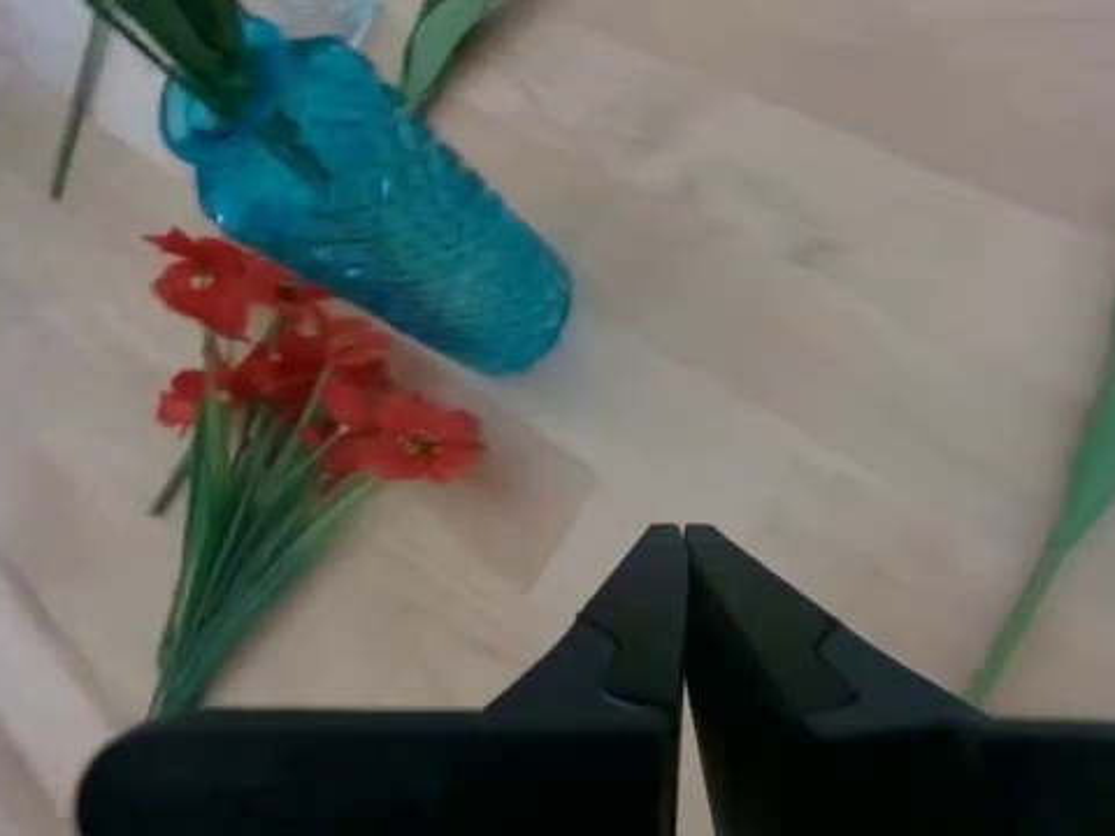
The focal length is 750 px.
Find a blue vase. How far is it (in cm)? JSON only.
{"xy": [389, 224], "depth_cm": 18.4}
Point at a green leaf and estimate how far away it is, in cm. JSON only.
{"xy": [423, 68], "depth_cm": 31.2}
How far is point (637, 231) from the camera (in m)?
0.27
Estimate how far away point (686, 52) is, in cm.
28.0
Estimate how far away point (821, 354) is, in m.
0.24
